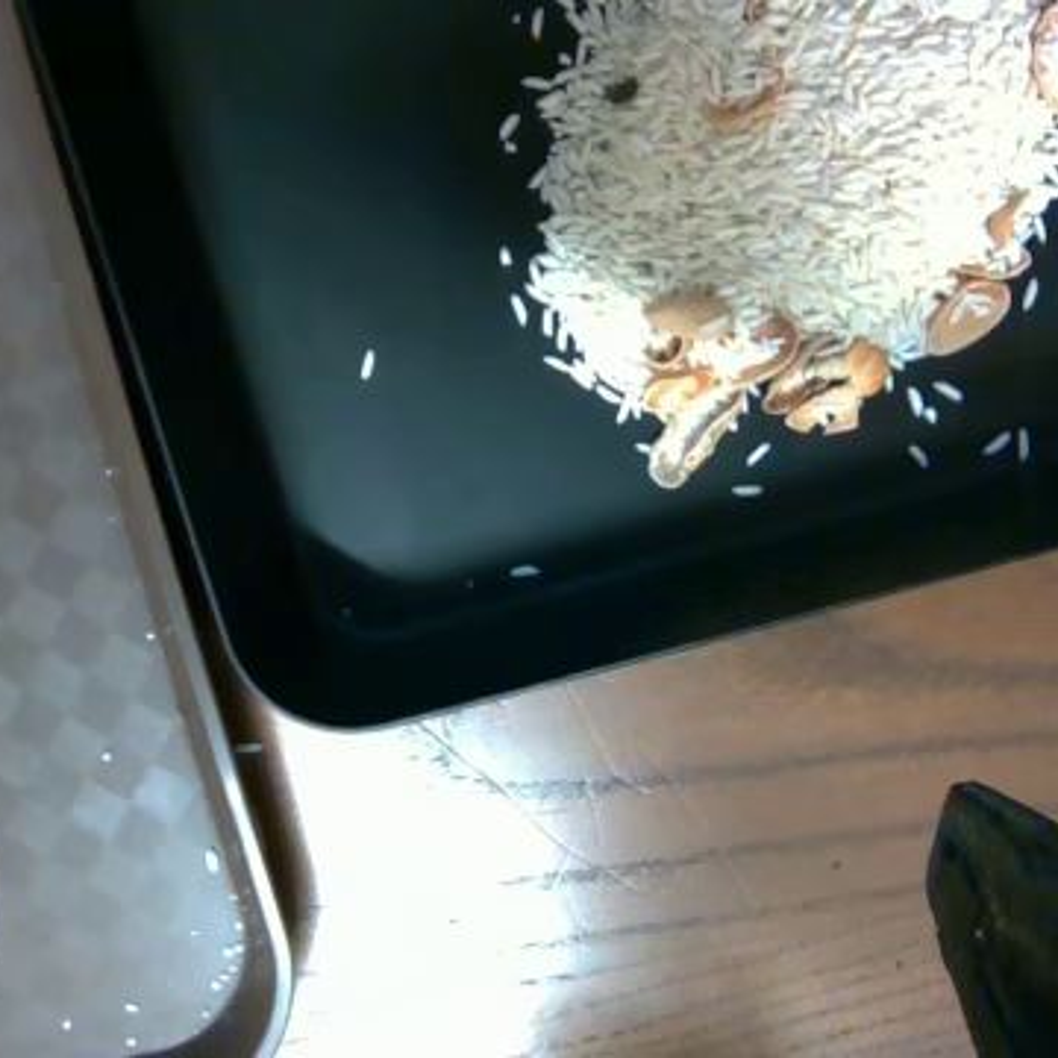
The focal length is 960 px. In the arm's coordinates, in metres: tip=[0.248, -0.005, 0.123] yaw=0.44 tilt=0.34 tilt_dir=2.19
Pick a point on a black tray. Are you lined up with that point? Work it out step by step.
Black tray: pixel (304, 189)
Where the gripper would land: (477, 620)
Offset right in the picture: about -0.040 m
Offset up in the picture: about 0.100 m
Picture right, in the arm's axes = (cos(yaw), sin(yaw)) = (cos(0.44), sin(0.44)) = (0.905, 0.426)
Picture up, in the arm's axes = (-sin(yaw), cos(yaw)) = (-0.426, 0.905)
Move = offset right * picture right + offset up * picture up = -0.040 * (0.905, 0.426) + 0.100 * (-0.426, 0.905) = (-0.079, 0.073) m
New position = tip + move = (0.248, -0.005) + (-0.079, 0.073) = (0.169, 0.068) m
Distance to move = sqrt((-0.079)^2 + 0.073^2) = 0.108 m
Lined up (within 0.02 m)? 0.108 >= 0.02, so no
